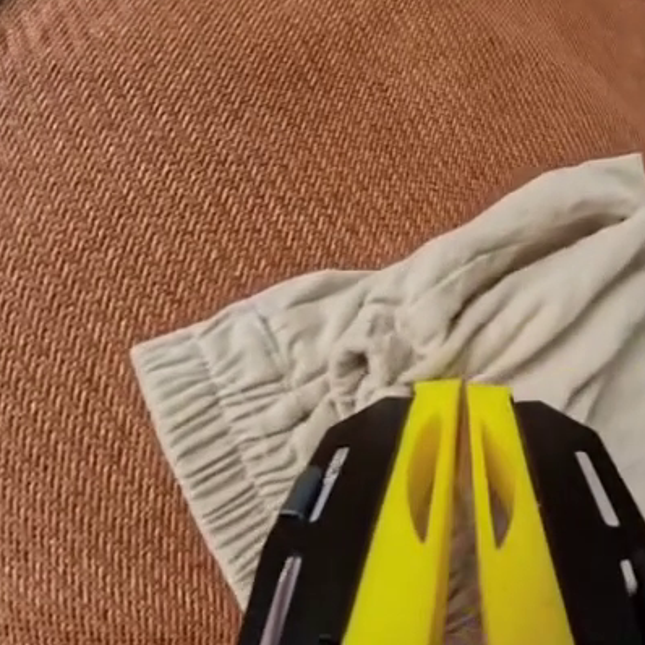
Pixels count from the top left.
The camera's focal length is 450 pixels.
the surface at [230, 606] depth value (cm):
19.2
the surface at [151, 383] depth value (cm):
20.1
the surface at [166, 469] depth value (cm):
19.7
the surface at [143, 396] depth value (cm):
20.1
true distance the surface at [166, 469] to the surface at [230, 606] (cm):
7.1
